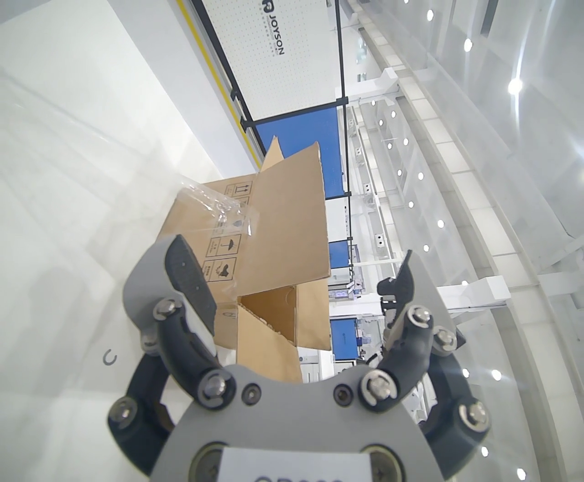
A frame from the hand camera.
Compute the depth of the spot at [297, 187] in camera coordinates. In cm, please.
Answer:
The camera is 30 cm from the spot at [297, 187].
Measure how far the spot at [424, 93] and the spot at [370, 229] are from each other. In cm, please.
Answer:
Straight line: 397 cm.
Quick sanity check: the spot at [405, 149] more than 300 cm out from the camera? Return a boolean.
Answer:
true
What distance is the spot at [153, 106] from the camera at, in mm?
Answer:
Its depth is about 365 mm.
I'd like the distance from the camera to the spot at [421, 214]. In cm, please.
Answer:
Depth: 631 cm.
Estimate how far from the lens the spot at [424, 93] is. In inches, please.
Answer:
The depth is 223 in.
